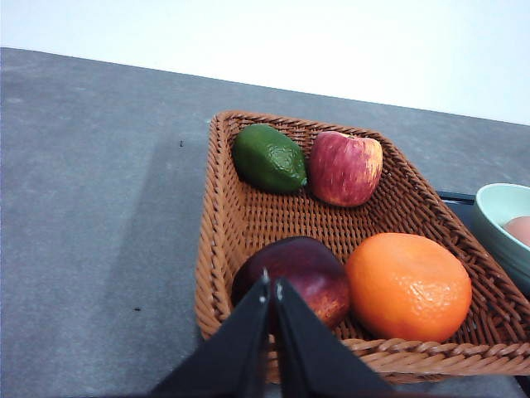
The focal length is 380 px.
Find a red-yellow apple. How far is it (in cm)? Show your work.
Position in the image: (346, 168)
Edge pixels: (309, 163), (380, 177)
Apparent size = √((380 - 309)² + (177 - 163)²) = 72 px
Actual size ≈ 6.7 cm
Distance from the camera = focal length × actual size / apparent size = 380 × 6.7 / 72 = 35.4 cm
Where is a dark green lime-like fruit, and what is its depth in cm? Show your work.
Position in the image: (268, 157)
Edge pixels: (235, 139), (306, 183)
Apparent size = √((306 - 235)² + (183 - 139)²) = 84 px
Actual size ≈ 8.1 cm
Distance from the camera = focal length × actual size / apparent size = 380 × 8.1 / 84 = 36.6 cm
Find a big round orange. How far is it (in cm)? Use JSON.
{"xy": [407, 287], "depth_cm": 21.5}
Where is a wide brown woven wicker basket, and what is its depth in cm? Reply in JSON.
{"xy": [219, 249], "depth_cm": 21.4}
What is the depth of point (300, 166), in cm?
35.7
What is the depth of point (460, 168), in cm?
55.4
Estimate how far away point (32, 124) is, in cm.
42.2
